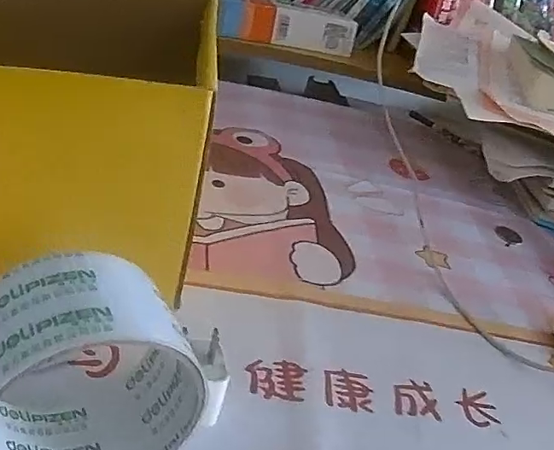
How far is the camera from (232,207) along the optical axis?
0.414m

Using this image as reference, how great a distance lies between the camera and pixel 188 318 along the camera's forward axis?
0.310 metres

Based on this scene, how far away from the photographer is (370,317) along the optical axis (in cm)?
35.0

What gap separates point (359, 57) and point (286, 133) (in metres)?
0.183

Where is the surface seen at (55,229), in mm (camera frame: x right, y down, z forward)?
(-101, 1, 279)

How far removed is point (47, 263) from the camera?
0.196m

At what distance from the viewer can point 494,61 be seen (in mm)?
583

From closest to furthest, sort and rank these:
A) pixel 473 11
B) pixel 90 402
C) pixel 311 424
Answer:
pixel 90 402 < pixel 311 424 < pixel 473 11

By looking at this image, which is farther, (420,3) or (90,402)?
(420,3)

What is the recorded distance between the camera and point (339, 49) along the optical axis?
653 millimetres

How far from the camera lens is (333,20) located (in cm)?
64.5

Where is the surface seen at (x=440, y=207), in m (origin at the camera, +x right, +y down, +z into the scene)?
(0.130, -0.017, 0.496)

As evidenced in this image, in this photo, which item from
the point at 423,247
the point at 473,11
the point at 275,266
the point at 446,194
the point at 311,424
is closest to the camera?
the point at 311,424

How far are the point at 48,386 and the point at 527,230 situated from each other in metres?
0.410

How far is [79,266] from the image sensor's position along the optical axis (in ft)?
0.644

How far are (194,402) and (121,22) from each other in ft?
1.007

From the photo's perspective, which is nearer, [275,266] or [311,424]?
[311,424]

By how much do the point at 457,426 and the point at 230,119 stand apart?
33.3 centimetres

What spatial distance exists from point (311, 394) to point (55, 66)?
12.06 inches

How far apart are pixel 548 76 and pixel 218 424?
0.406 metres

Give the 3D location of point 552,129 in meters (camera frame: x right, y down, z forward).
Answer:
(0.223, -0.081, 0.474)

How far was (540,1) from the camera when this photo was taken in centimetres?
71.9
